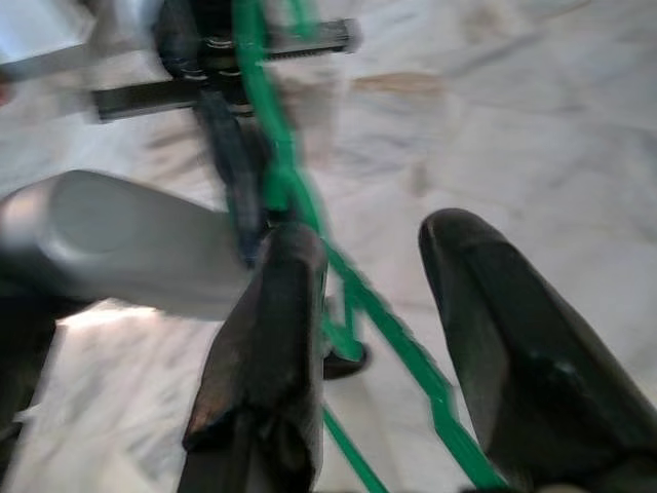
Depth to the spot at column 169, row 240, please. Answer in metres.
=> The spot at column 169, row 240 sits about 0.277 m away.
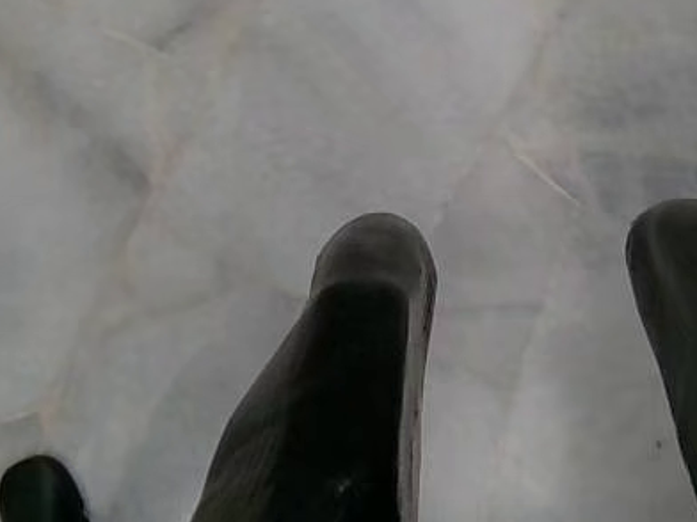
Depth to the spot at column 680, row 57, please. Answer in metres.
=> The spot at column 680, row 57 sits about 0.640 m away.
